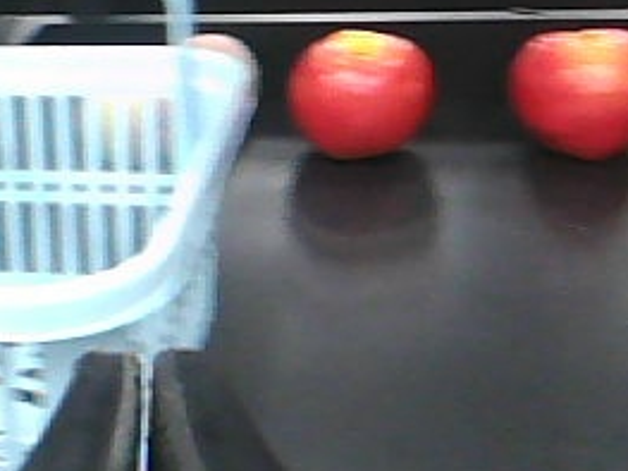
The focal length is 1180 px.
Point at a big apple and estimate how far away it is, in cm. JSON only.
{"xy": [590, 84], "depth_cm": 78.9}
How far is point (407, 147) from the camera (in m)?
0.87
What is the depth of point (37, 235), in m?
0.68
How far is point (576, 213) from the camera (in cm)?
75.4
